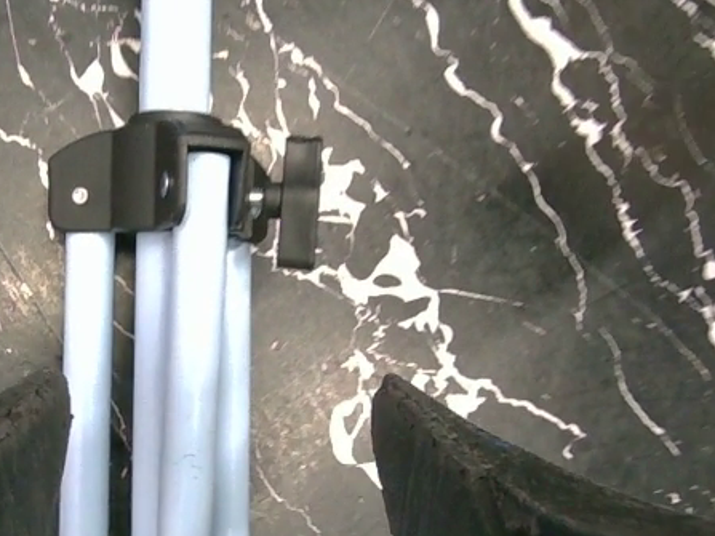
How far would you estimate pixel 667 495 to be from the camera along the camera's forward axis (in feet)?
0.860

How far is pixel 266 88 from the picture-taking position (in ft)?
0.719

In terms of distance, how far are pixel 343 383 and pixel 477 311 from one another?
0.052 meters

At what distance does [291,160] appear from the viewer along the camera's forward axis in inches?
7.06

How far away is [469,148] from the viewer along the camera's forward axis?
9.60 inches

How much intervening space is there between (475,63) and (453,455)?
17.7 cm

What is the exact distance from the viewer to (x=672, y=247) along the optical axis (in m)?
0.271

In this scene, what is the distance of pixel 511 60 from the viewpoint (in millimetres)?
252

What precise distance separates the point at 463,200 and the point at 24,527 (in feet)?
0.572

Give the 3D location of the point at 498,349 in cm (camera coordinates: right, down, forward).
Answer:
(4.6, 2.8, 24.2)

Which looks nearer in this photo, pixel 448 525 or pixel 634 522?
pixel 634 522

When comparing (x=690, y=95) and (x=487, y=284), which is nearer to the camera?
(x=487, y=284)

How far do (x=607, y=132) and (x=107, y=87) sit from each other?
172mm

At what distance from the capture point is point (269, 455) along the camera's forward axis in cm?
21.0

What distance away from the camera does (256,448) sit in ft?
0.686

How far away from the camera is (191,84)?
0.570 ft

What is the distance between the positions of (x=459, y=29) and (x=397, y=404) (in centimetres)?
15.8

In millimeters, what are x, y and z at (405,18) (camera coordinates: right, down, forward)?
(15, -82, 239)

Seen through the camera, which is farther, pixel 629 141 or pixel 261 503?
pixel 629 141

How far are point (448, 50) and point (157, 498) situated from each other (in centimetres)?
17.2

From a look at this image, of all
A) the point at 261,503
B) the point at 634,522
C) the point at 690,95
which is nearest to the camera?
the point at 634,522

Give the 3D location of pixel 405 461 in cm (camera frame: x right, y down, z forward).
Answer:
(0.8, 3.4, 12.5)

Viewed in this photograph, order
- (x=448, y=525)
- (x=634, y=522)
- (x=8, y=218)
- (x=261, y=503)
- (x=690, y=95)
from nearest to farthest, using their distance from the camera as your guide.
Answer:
(x=634, y=522) < (x=448, y=525) < (x=8, y=218) < (x=261, y=503) < (x=690, y=95)
